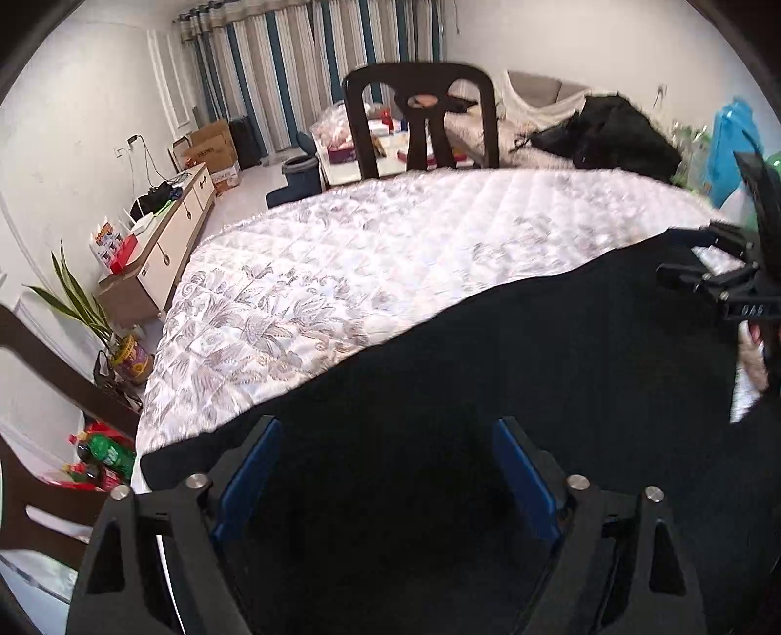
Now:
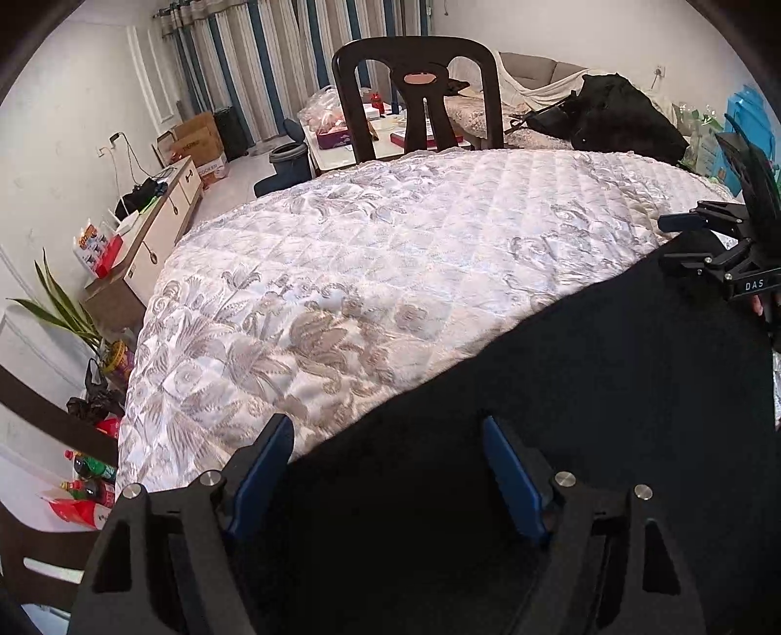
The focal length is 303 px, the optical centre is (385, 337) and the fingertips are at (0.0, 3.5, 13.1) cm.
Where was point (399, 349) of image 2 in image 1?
[372, 321]
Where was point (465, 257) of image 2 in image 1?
[433, 258]
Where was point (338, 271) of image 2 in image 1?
[333, 267]
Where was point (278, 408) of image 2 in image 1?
[280, 361]
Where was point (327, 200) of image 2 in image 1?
[330, 212]
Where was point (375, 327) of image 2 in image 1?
[356, 306]
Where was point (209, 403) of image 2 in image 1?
[228, 358]
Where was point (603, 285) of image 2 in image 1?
[545, 279]
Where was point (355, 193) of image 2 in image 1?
[352, 207]
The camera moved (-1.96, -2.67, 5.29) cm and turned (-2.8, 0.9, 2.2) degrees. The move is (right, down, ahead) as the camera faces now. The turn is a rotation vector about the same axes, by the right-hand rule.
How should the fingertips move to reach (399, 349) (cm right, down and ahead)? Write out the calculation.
Match in image 1: (372, 321)
Lens distortion: small
Without the rotation = (372, 321) rotated by (2.8, -0.9, -2.2) degrees = (366, 307)
Shift in y = 307 - 349 = -42 px
Pixels from centre = 307 - 337 = -30 px
Depth = (focal length * move down - pixels from centre * move ahead) / shift = (303 * (-2.67) - (-30) * 5.29) / (-42) = (-809.01 - (-158.7)) / (-42) = -650.31 / (-42) = 15.5 cm
Right of the camera = (x - centre x) * depth / focal length = (399 - 385) * 15.5 / 303 = 0.7 cm
Down from the camera = (y - centre y) * depth / focal length = (349 - 337) * 15.5 / 303 = 0.6 cm
Offset = (right, down, depth) - fingertips = (0.7, 0.6, 15.5) - (0.0, 3.5, 13.1) = (0.7, -2.9, 2.4) cm
Would the fingertips close on that exact spot? no
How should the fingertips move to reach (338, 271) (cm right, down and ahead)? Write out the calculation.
Match in image 1: (333, 267)
Lens distortion: small
Without the rotation = (333, 267) rotated by (2.8, -0.9, -2.2) degrees = (324, 253)
Shift in y = 253 - 271 = -18 px
Pixels from centre = 253 - 337 = -84 px
Depth = (focal length * move down - pixels from centre * move ahead) / shift = (303 * (-2.67) - (-84) * 5.29) / (-18) = (-809.01 - (-444.36)) / (-18) = -364.65 / (-18) = 20.3 cm
Right of the camera: about -3.3 cm
Down from the camera: about -4.5 cm
Offset = (right, down, depth) - fingertips = (-3.3, -4.5, 20.3) - (0.0, 3.5, 13.1) = (-3.3, -8.0, 7.2) cm
Would the fingertips close on that exact spot? no
